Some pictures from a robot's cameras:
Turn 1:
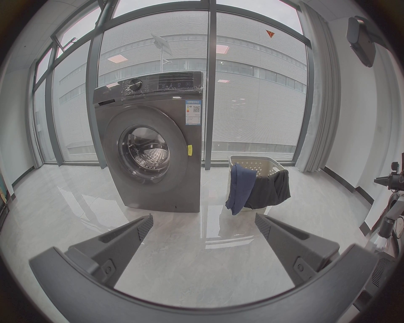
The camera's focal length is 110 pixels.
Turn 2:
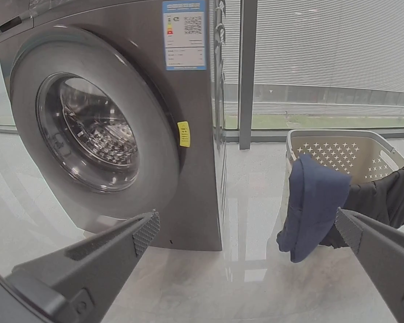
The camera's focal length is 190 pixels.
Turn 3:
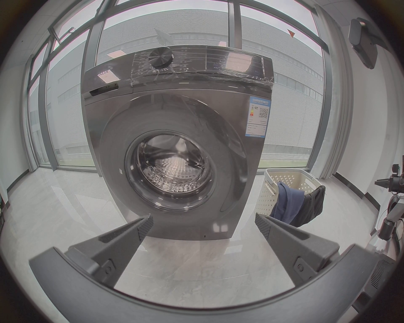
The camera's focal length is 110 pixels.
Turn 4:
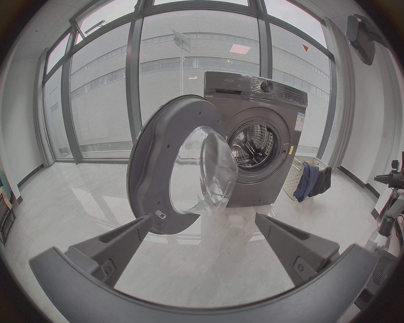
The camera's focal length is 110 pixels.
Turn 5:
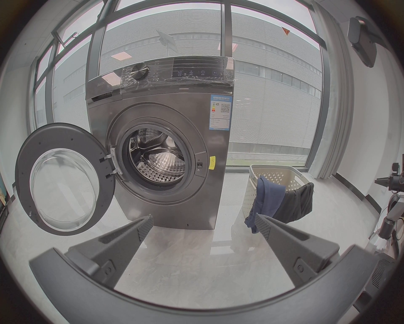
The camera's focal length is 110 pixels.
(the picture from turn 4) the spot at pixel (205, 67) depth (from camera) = 94.8 cm
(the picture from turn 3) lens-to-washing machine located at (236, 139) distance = 29.5 cm
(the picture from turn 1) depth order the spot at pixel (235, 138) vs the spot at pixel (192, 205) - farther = The spot at pixel (235, 138)
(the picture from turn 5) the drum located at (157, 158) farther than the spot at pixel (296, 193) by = 25.3 cm
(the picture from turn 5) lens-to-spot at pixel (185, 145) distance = 38.3 cm
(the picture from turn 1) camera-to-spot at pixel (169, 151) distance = 50.7 cm
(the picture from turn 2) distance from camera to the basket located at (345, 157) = 60.2 cm
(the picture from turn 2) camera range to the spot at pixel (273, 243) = 64.4 cm
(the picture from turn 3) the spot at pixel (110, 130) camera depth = 25.3 cm
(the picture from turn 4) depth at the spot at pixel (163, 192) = 22.5 cm
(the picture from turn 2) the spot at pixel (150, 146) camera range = 35.7 cm
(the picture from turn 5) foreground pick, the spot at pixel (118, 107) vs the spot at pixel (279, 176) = The spot at pixel (118, 107)
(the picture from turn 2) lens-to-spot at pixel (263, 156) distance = 104.9 cm
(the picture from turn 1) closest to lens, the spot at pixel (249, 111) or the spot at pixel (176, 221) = The spot at pixel (176, 221)
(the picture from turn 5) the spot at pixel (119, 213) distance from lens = 66.6 cm
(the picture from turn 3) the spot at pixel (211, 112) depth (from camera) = 26.2 cm
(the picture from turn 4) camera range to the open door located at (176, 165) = 23.7 cm
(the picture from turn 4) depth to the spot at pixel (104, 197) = 76.6 cm
